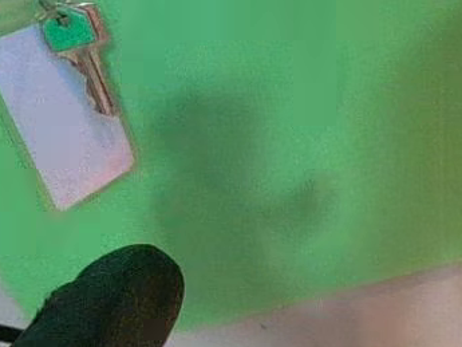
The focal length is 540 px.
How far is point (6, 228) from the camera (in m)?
0.304
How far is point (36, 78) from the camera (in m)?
0.227
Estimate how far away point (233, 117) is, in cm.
29.1
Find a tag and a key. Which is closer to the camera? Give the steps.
Tag: pixel (81, 152), depth ≈ 25.1 cm
Key: pixel (74, 31), depth ≈ 22.8 cm
Compare the depths: 22.8 < 25.1
Answer: key
